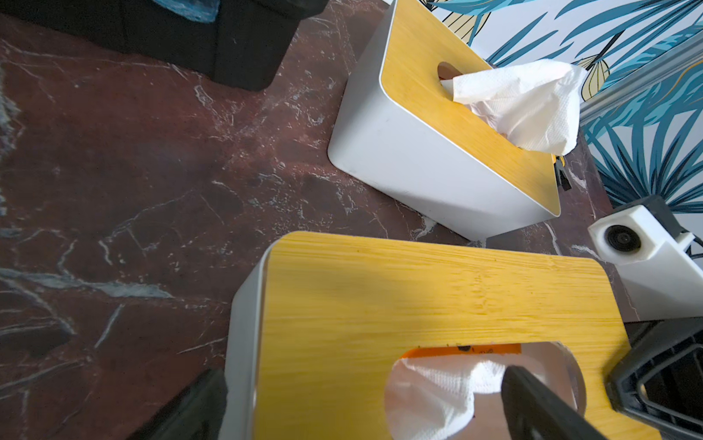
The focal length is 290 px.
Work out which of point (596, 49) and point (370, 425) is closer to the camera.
point (370, 425)
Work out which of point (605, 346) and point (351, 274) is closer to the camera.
point (351, 274)
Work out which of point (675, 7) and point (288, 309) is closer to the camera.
point (288, 309)
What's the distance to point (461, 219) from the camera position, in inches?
approximately 12 inches
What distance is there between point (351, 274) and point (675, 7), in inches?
approximately 31 inches
